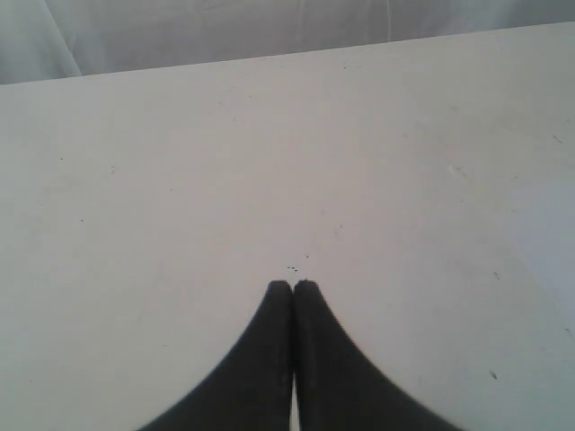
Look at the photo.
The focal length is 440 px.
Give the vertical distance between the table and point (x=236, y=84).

It's 0.0 in up.

